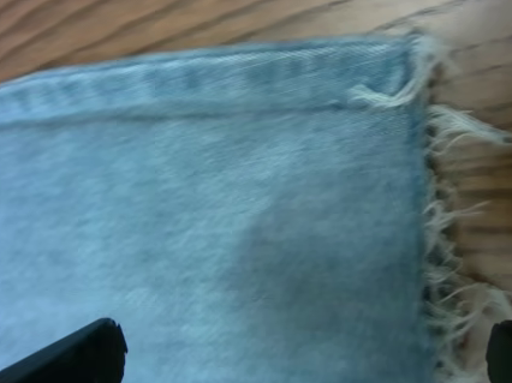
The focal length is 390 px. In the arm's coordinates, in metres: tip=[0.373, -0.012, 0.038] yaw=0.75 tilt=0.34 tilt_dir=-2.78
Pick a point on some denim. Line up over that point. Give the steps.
Denim: at (173, 192)
Where the gripper would land: (344, 263)
Error right in the image ≈ -0.070 m
Error up in the image ≈ 0.017 m
Image right, in the arm's axes = (cos(yaw), sin(yaw)) = (cos(0.75), sin(0.75)) = (0.732, 0.682)
Image up, in the arm's axes = (-sin(yaw), cos(yaw)) = (-0.682, 0.732)
Move = error right × image right + error up × image up = -0.070 × (0.732, 0.682) + 0.017 × (-0.682, 0.732) = (-0.063, -0.035) m
Target = tip + move = (0.373, -0.012) + (-0.063, -0.035) = (0.310, -0.047) m
Length of the move = √((-0.063)² + (-0.035)²) = 0.072 m
Lined up before the move (within 0.02 m)? 0.072 ≥ 0.02, so no
